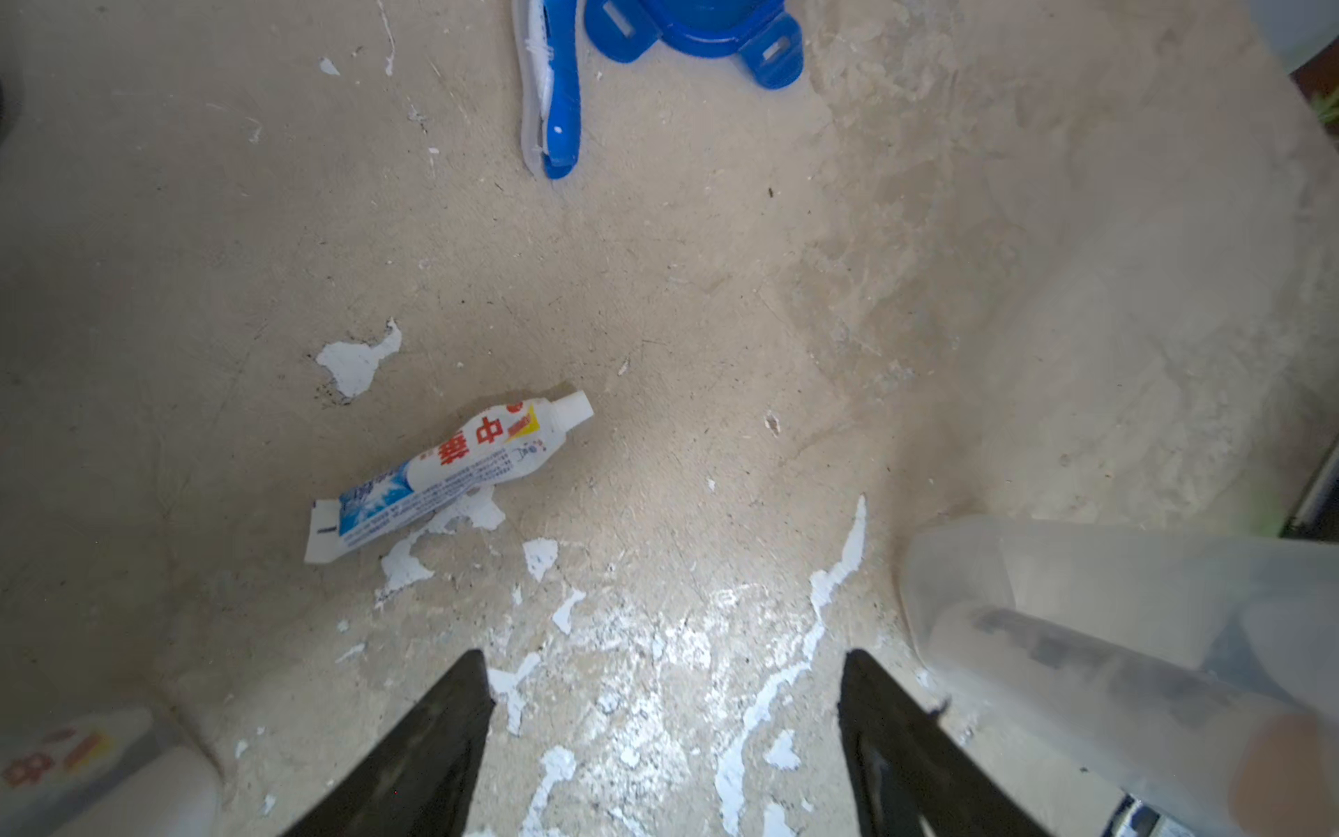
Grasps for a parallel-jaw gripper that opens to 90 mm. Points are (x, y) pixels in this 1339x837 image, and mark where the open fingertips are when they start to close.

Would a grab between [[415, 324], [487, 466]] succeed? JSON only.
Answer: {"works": false, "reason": "finger_hits_object"}

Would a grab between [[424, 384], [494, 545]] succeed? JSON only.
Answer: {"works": true}

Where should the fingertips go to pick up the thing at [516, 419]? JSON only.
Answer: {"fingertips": [[434, 406], [480, 522]]}

